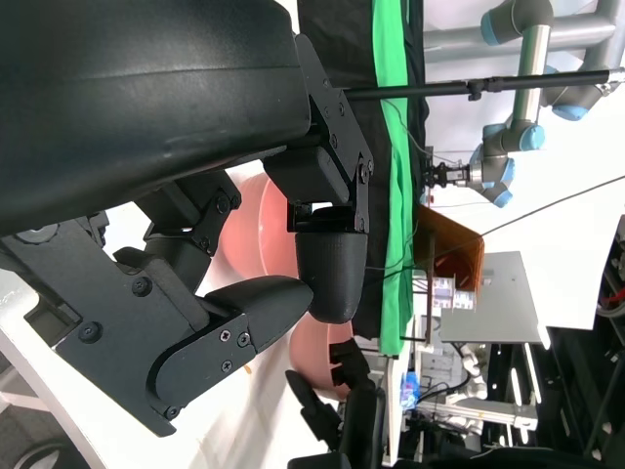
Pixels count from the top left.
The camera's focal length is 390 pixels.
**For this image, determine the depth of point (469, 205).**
~193.7cm

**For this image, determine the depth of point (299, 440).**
~57.6cm

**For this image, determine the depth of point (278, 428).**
~50.0cm

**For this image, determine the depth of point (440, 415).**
~269.4cm

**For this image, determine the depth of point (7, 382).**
~85.1cm

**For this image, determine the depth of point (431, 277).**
~110.1cm

